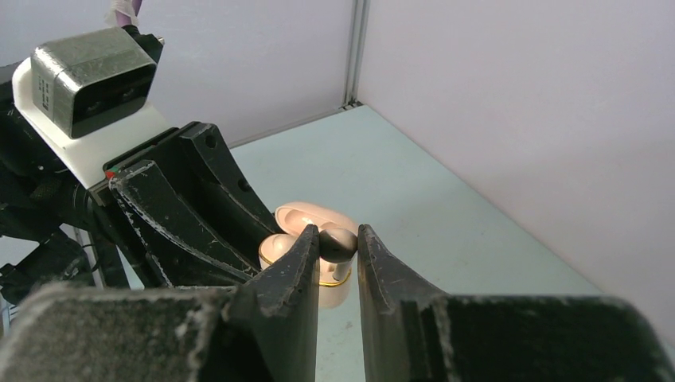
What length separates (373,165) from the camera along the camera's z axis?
828 mm

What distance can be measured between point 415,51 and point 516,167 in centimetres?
34.9

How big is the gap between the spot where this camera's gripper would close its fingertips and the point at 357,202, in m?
0.589

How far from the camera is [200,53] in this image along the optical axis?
71.5cm

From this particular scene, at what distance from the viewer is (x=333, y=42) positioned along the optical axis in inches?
35.33

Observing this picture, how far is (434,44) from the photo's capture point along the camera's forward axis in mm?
744

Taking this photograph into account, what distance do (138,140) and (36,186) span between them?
10.7 centimetres

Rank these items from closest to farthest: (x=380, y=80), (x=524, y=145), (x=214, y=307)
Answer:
(x=214, y=307)
(x=524, y=145)
(x=380, y=80)

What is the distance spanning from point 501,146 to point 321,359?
21.00 inches

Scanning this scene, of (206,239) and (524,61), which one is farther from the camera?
(524,61)

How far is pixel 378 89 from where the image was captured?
946 mm

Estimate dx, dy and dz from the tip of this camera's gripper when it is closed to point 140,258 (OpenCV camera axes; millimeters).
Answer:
(-113, 20, 44)

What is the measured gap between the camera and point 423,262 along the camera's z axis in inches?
25.55

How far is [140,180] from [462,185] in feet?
2.449

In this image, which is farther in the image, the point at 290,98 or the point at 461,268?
the point at 290,98

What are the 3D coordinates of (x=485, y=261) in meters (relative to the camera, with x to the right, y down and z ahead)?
(0.282, 0.136, 0.662)

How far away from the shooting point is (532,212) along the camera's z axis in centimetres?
70.1

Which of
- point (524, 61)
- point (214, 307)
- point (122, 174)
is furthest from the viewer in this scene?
point (524, 61)

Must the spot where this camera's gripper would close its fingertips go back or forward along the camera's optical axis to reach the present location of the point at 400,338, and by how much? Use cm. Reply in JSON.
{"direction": "back", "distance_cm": 10.4}

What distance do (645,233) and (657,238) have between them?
15mm

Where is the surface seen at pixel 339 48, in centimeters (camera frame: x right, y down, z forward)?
(-0.3, -38.4, 92.2)

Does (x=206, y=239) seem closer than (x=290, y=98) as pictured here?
Yes

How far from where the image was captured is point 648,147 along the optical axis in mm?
507

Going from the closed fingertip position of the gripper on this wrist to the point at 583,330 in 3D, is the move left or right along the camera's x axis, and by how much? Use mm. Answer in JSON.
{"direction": "right", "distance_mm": 23}

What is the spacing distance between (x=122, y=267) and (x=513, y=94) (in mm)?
772

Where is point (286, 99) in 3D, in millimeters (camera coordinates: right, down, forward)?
(-145, -249, 925)

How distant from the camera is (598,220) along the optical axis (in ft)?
1.970
